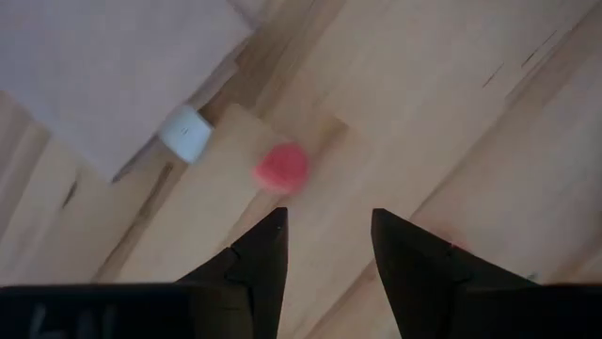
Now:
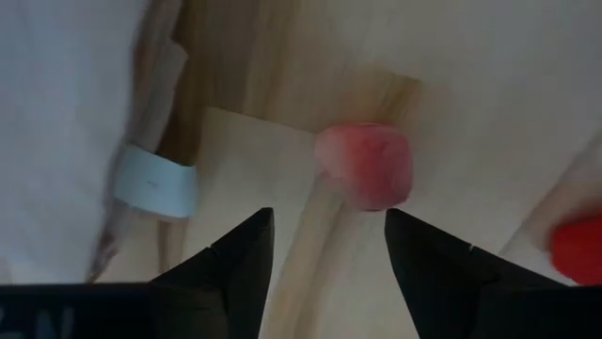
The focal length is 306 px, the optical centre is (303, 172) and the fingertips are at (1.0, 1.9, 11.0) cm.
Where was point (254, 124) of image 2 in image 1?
[253, 120]
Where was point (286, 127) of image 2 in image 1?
[268, 128]
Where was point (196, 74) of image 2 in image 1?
[235, 82]
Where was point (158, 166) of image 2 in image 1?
[194, 121]
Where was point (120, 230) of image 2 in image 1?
[141, 159]
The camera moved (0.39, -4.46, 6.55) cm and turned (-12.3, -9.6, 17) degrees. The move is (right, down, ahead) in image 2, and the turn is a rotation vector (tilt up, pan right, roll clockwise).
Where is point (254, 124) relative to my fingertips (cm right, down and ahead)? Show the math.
Match in image 1: (253, 120)
Lens distortion: small
With the camera's turn undone = (253, 120) rotated by (12.3, 9.6, -17) degrees = (279, 62)
Shift in y = 62 - 124 = -62 px
Pixels from centre = 62 - 172 = -110 px
Depth = (focal length * move down - pixels from centre * move ahead) / shift = (306 * (-4.46) - (-110) * 6.55) / (-62) = (-1364.76 - (-720.5)) / (-62) = -644.26 / (-62) = 10.4 cm
Right of the camera = (x - centre x) * depth / focal length = (254 - 303) * 10.4 / 306 = -1.7 cm
Down from the camera = (y - centre y) * depth / focal length = (124 - 172) * 10.4 / 306 = -1.6 cm
Offset = (right, down, depth) - fingertips = (-1.7, -1.6, 10.4) - (1.0, 1.9, 11.0) = (-2.7, -3.5, -0.6) cm
Between the fingers? no
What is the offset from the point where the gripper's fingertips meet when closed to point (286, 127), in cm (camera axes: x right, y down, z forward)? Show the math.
Match in image 1: (268, 128)
Lens distortion: small
With the camera's turn undone = (268, 128) rotated by (12.3, 9.6, -17) degrees = (297, 65)
Shift in y = 65 - 127 = -62 px
Pixels from centre = 65 - 172 = -107 px
Depth = (focal length * move down - pixels from centre * move ahead) / shift = (306 * (-4.46) - (-107) * 6.55) / (-62) = (-1364.76 - (-700.85)) / (-62) = -663.91 / (-62) = 10.7 cm
Right of the camera = (x - centre x) * depth / focal length = (286 - 303) * 10.7 / 306 = -0.6 cm
Down from the camera = (y - centre y) * depth / focal length = (127 - 172) * 10.7 / 306 = -1.6 cm
Offset = (right, down, depth) - fingertips = (-0.6, -1.6, 10.7) - (1.0, 1.9, 11.0) = (-1.6, -3.5, -0.3) cm
Between the fingers? no
